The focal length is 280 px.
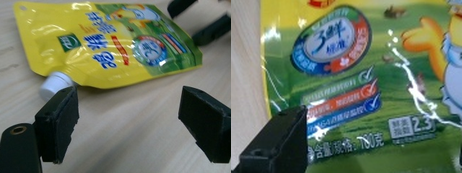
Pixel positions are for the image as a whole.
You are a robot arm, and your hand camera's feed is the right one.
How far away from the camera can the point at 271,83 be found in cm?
14.2

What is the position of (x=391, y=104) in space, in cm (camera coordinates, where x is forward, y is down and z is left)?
(11.8, 0.8, -1.9)

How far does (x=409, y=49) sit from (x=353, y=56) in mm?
26

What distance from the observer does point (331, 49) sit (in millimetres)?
136

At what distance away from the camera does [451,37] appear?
133 millimetres

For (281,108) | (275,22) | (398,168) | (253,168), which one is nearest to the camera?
(253,168)

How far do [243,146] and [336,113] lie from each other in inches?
2.12

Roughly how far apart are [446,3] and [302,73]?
0.272 feet

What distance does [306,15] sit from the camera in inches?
6.04

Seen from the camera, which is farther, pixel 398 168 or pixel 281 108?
pixel 281 108

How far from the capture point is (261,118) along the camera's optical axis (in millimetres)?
145

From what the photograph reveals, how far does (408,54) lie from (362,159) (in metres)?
0.052

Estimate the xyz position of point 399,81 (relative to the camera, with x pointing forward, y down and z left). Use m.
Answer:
(0.122, -0.002, -0.023)

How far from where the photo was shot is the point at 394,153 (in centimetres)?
11.4

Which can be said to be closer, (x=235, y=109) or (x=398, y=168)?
(x=398, y=168)

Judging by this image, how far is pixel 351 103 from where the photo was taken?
0.395 ft

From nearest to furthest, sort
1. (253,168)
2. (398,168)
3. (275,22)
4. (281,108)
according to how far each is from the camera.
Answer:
(253,168) → (398,168) → (281,108) → (275,22)

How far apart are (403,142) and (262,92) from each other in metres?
0.082

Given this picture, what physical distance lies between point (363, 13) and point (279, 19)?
0.048m

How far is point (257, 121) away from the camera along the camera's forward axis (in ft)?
0.476

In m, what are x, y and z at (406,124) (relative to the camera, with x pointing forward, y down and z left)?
(0.114, 0.016, -0.025)

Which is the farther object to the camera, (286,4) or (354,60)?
(286,4)

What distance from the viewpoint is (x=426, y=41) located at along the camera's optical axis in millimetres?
131
